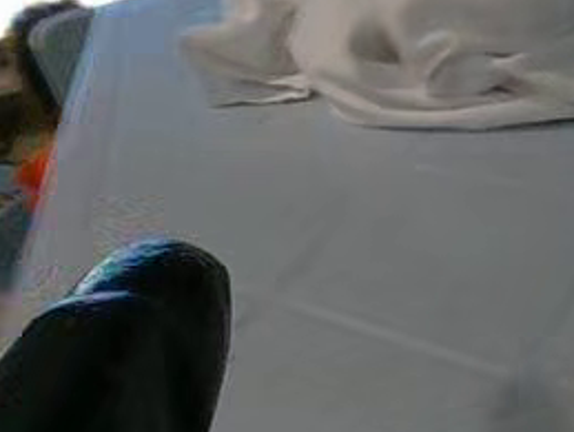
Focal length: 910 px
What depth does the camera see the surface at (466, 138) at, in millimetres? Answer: Approximately 414 millimetres
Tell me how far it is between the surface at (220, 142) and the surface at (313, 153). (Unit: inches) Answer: Approximately 2.5 inches
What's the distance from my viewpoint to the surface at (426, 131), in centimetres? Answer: Approximately 42.9 centimetres
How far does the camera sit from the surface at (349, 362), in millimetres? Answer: Approximately 275 millimetres
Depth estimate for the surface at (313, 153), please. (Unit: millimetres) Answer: Approximately 438 millimetres
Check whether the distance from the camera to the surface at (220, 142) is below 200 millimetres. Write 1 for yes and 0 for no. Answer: 0
